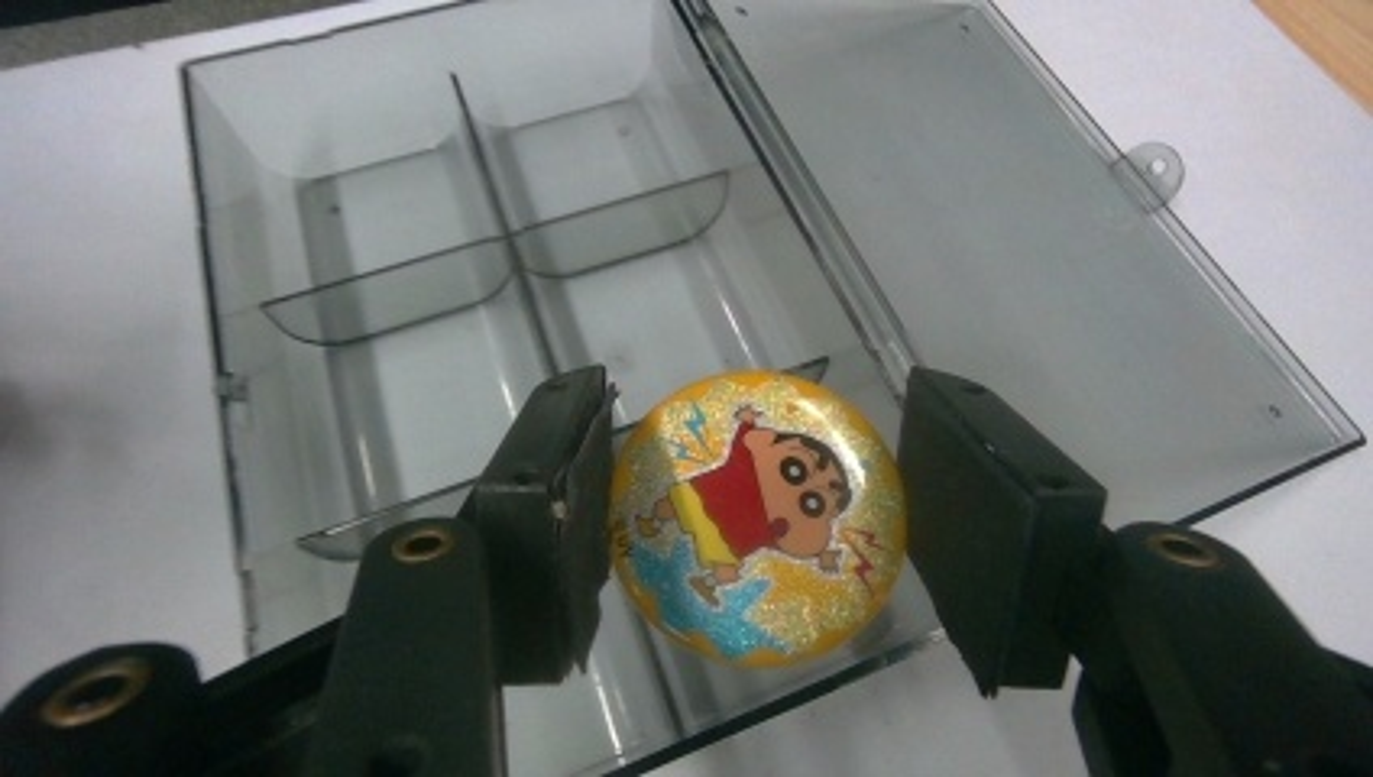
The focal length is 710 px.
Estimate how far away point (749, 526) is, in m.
0.087
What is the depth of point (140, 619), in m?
0.157
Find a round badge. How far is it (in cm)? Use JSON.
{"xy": [756, 487], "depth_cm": 8.8}
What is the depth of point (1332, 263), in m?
0.208
